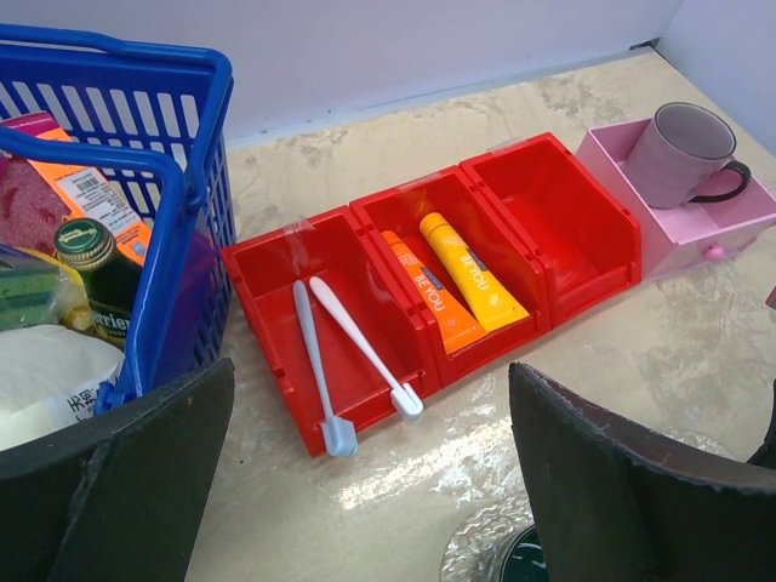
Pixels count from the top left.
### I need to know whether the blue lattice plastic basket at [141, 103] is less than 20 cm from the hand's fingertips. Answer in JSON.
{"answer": false}

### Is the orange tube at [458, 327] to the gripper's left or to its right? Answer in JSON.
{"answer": "right"}

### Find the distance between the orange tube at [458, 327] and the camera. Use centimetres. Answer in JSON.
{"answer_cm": 41.1}

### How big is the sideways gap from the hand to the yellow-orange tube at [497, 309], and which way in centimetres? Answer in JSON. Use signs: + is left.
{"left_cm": -10.1}

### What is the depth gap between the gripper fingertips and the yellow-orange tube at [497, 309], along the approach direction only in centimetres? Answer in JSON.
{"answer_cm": 19.1}

